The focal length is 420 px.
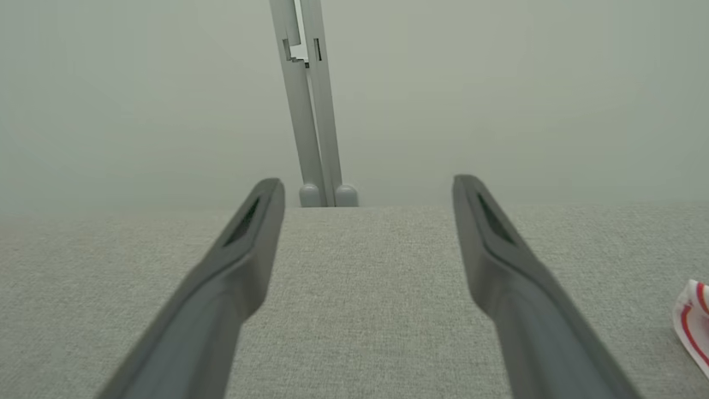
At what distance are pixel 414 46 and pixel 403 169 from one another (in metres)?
0.216

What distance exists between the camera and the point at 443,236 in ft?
1.273

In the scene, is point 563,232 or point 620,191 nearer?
point 563,232

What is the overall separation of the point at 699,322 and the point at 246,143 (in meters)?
0.682

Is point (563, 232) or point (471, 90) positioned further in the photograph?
point (471, 90)

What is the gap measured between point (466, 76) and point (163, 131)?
553 millimetres

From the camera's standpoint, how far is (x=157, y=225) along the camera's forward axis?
18.17 inches

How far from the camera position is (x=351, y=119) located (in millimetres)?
715

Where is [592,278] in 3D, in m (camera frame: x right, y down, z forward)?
(0.178, 0.059, 0.321)

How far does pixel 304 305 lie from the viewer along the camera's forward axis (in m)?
0.320

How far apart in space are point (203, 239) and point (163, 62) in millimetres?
441

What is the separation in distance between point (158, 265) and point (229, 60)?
1.420ft

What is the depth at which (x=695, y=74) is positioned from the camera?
611 mm

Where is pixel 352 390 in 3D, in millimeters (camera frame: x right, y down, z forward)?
(-1, 110, 255)

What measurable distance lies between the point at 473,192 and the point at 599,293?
258mm

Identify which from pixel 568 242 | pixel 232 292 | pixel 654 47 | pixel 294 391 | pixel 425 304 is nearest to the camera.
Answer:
pixel 232 292

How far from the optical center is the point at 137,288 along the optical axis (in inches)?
14.08

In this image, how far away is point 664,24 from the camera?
1.912 ft

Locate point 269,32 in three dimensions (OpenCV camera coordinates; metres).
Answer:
(-0.138, -0.273, 0.669)

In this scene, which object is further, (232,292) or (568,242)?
(568,242)

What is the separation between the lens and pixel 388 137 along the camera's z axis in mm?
723

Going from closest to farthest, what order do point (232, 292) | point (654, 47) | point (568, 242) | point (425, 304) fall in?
1. point (232, 292)
2. point (425, 304)
3. point (568, 242)
4. point (654, 47)

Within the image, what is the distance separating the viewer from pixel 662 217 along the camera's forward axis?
0.395 metres
